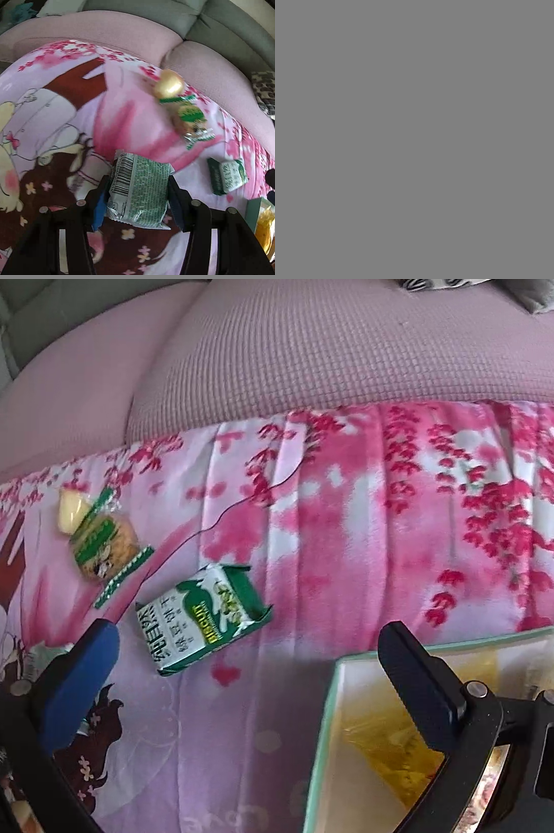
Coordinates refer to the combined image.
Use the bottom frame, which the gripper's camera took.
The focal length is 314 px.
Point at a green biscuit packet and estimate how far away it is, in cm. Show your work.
Location: (204, 618)
Endpoints: (182, 581), (220, 649)
Size in pixels = √((220 − 182)² + (649 − 581)²) = 78 px
Physical size ≈ 4.2 cm
Depth = focal length × physical size ÷ size in pixels = 314 × 4.2 ÷ 78 = 16.9 cm
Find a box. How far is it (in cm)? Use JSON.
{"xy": [324, 731], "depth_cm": 11.1}
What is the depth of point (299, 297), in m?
0.292
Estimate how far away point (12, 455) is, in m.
0.453
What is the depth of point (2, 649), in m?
0.228
